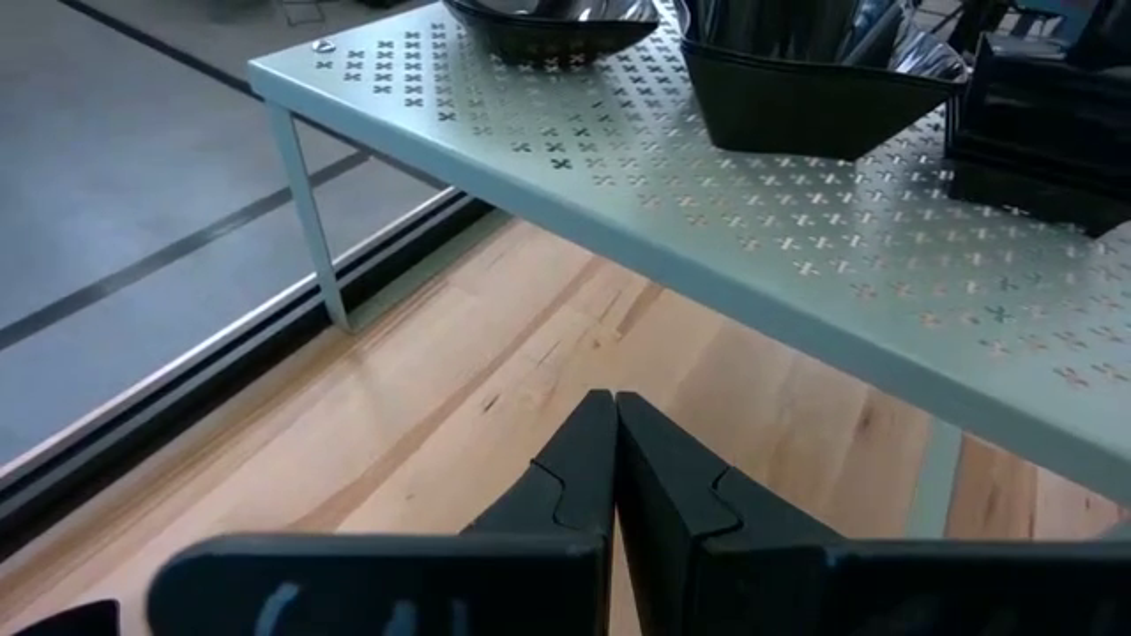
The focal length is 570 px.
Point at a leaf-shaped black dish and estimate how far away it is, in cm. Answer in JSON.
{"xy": [539, 32], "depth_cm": 22.2}
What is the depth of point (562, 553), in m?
0.034
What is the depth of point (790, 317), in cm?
14.6
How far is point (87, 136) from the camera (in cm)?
206.7
